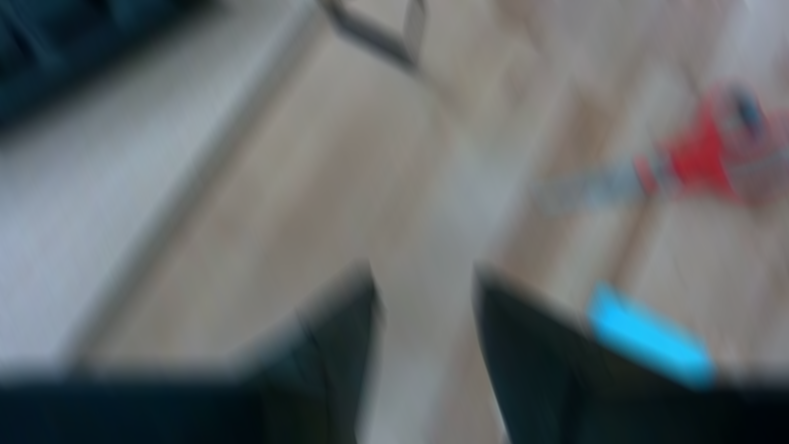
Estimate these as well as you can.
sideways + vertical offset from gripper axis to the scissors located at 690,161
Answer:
right: 196 mm, up: 4 mm
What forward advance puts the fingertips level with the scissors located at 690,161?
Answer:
around 181 mm
